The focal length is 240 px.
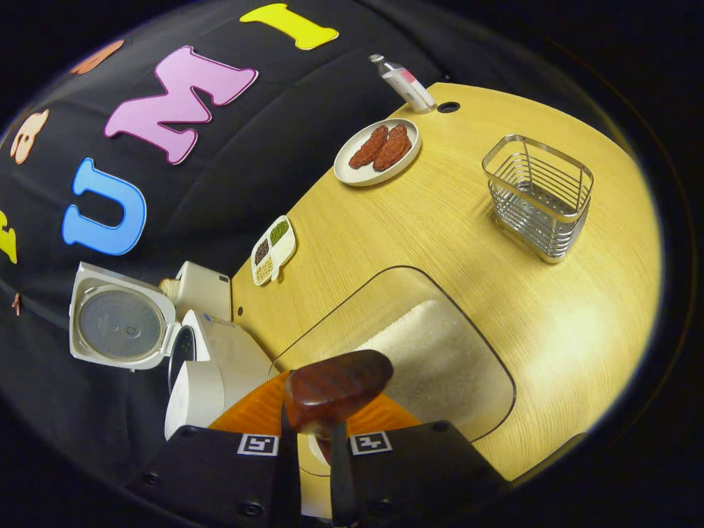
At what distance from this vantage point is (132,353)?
0.972 feet

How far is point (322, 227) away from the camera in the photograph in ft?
1.49

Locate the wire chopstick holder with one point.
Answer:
[540,194]

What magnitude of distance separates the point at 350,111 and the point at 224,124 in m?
0.35

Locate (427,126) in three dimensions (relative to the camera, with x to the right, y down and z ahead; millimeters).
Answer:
(166, -309, 382)

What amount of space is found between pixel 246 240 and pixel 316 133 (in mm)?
428

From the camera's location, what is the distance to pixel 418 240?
1.006 feet

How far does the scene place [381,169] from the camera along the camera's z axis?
39.6 cm

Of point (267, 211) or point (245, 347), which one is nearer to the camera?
point (245, 347)

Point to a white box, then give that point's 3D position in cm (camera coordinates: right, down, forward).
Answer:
(203,290), at (-37.2, 7.5, 50.9)

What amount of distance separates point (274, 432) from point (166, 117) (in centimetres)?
70.1

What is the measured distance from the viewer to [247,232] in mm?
662

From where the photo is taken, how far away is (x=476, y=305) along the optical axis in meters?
0.22

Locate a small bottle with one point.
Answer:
(405, 81)

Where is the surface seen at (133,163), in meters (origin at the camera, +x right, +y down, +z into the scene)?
(-0.548, -0.314, 0.357)

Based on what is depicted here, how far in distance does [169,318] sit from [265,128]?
0.56 meters

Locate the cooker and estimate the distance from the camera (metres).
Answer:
(214, 367), 0.220 metres

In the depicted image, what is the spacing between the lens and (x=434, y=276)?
27.1 centimetres

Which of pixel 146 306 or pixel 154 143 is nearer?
pixel 146 306

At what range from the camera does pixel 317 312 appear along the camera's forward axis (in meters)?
0.36

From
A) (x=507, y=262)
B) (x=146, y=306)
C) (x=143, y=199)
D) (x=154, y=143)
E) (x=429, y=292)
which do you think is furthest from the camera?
(x=143, y=199)
